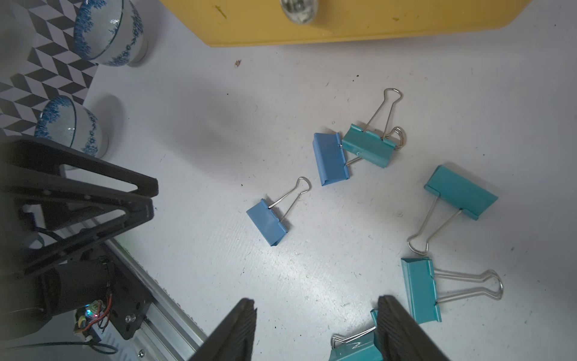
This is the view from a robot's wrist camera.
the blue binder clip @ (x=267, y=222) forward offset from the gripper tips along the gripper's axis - 13.2 centimetres
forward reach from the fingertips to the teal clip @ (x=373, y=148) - 13.2 centimetres
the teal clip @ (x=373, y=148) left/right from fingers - 6.9 centimetres right
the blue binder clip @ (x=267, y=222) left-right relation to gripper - left
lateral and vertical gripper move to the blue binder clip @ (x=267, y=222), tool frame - 4.0 centimetres left / 5.3 centimetres down
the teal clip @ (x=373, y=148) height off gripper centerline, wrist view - 3.0 centimetres up
